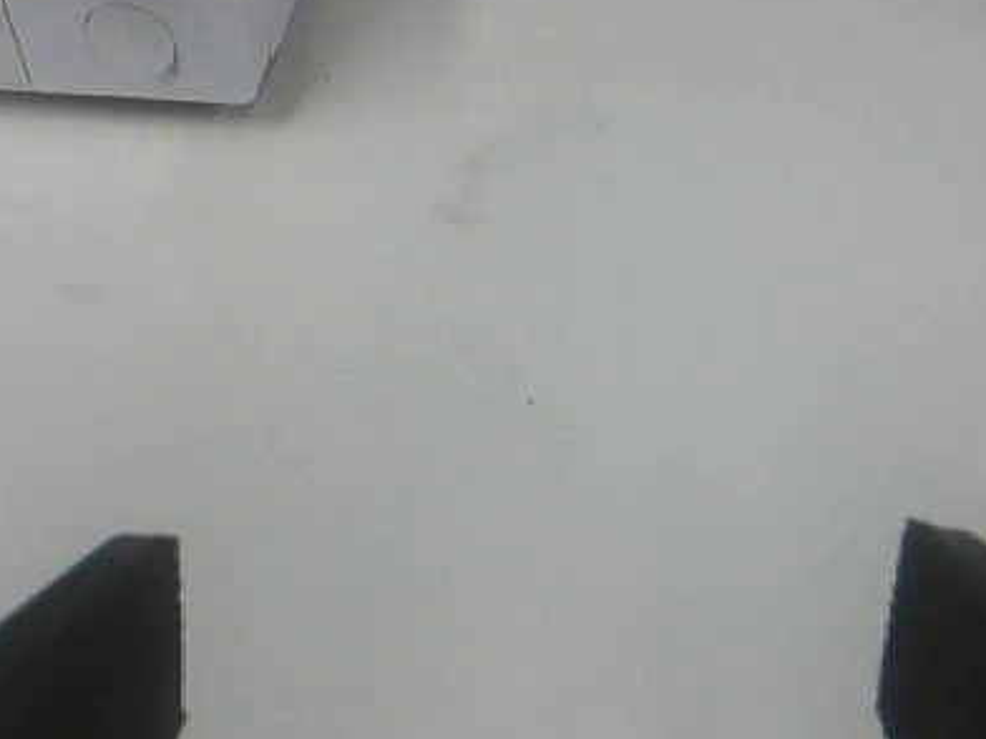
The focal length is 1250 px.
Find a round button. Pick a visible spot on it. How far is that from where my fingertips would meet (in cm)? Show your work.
Where the fingertips would meet: at (538, 622), depth ≈ 12.0 cm
Round button: at (129, 41), depth ≈ 50.2 cm
Forward = object depth − fingertip depth = 50.2 − 12.0 = 38.2 cm
Right of the fingertips ≈ -16.2 cm
Down from the fingertips ≈ -13.3 cm
Straight-line distance = √(forward² + right² + down²) = √(38.2² + (-16.2)² + (-13.3)²) = 43.6 cm
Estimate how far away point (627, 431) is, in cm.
44.5
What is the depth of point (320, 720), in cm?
37.3
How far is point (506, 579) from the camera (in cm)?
40.4
